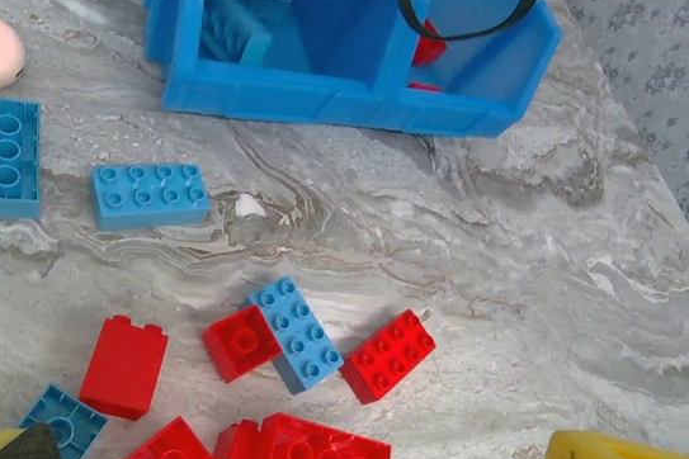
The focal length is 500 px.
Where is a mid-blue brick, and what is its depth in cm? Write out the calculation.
Position in the image: (310, 359)
Edges: (261, 289), (319, 380)
Span in pixels = sqrt((319 - 261)^2 + (380 - 289)^2) = 108 px
Real span: about 6.1 cm
Distance from the camera = focal length * real span / span in pixels = 500 * 6.1 / 108 = 28.2 cm
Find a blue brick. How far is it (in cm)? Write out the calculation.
Position in the image: (75, 422)
Edges: (30, 410), (87, 450)
Span in pixels = sqrt((87 - 30)^2 + (450 - 410)^2) = 70 px
Real span: about 3.1 cm
Distance from the camera = focal length * real span / span in pixels = 500 * 3.1 / 70 = 22.1 cm
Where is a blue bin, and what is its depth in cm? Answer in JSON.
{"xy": [329, 61], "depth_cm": 38.9}
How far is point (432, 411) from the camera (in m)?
0.335
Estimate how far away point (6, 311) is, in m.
0.249
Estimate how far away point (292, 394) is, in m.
0.297
